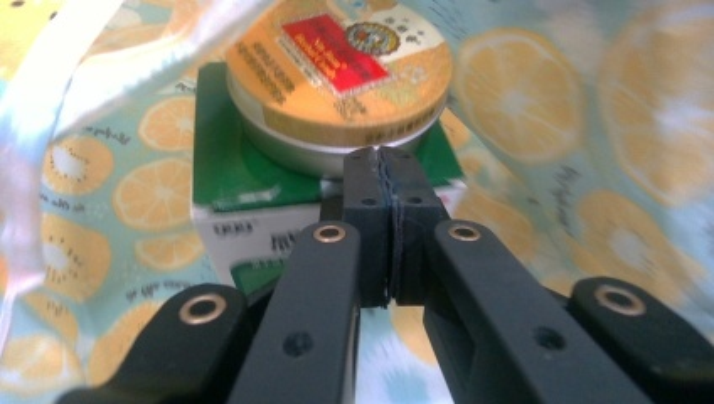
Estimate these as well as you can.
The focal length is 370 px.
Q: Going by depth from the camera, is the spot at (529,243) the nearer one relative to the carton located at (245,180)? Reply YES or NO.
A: NO
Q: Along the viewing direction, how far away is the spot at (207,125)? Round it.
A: 11 centimeters
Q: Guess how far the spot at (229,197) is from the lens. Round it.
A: 10 centimeters
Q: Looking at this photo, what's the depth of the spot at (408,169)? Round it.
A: 9 centimeters
